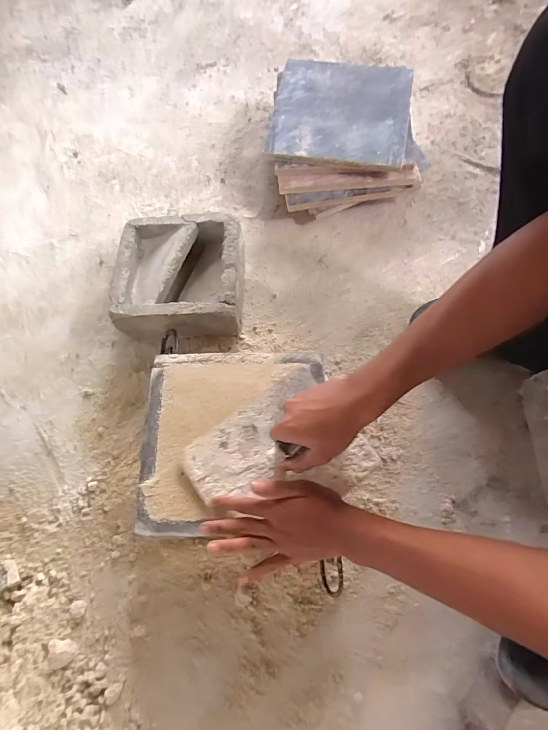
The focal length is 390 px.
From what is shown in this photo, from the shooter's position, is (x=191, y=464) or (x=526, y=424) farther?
(x=526, y=424)

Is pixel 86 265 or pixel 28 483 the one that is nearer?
pixel 28 483

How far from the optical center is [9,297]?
720 mm

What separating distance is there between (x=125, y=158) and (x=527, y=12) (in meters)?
1.036

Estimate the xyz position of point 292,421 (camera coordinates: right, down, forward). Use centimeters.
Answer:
(2.0, 6.3, 43.7)

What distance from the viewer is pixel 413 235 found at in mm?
759

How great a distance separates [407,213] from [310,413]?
53.4cm

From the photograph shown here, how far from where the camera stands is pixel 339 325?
2.292 ft

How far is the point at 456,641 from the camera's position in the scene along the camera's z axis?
52.6 cm

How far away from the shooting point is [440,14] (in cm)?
97.7

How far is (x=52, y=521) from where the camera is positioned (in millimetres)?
617

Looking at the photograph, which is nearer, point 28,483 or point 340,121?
point 28,483

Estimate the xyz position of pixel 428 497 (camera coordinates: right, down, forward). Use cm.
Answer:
(23.6, 20.3, 60.3)

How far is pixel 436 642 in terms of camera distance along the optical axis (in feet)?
1.740

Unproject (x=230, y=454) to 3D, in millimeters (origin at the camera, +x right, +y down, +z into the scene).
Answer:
(-56, 114, 503)

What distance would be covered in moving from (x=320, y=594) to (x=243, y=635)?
121mm

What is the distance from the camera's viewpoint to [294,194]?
0.729 m

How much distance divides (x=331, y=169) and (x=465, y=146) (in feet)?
1.063

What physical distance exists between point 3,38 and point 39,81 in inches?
6.63

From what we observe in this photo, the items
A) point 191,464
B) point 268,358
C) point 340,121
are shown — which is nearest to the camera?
point 191,464

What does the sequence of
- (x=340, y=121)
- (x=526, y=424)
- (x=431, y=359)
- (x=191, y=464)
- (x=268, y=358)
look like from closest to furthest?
(x=431, y=359) < (x=191, y=464) < (x=268, y=358) < (x=526, y=424) < (x=340, y=121)

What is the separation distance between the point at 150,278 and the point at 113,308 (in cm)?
7.8

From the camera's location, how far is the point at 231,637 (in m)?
0.551
